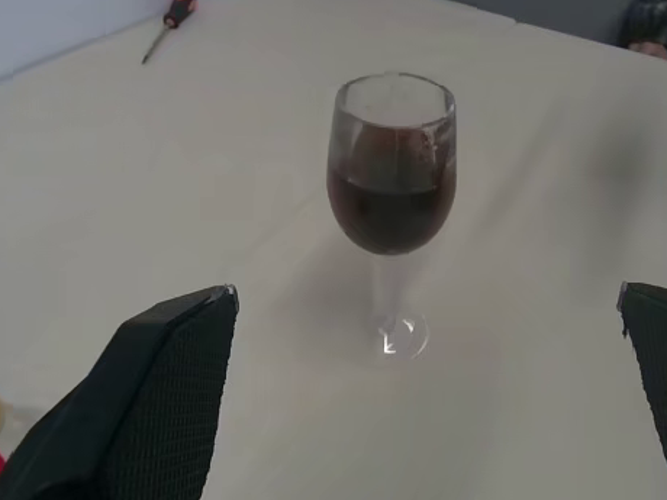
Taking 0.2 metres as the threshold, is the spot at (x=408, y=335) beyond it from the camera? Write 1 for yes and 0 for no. 1
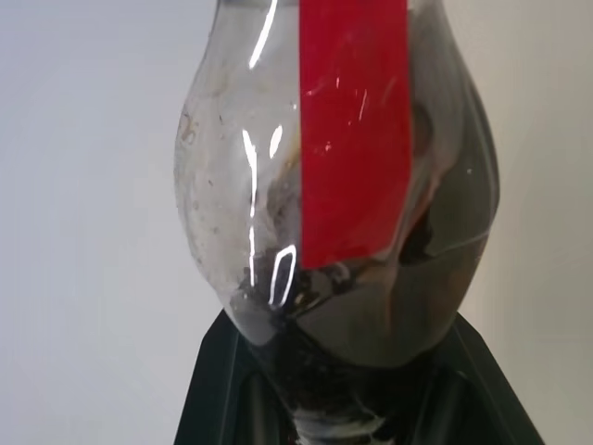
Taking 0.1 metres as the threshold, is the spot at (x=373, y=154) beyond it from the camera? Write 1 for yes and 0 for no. 0
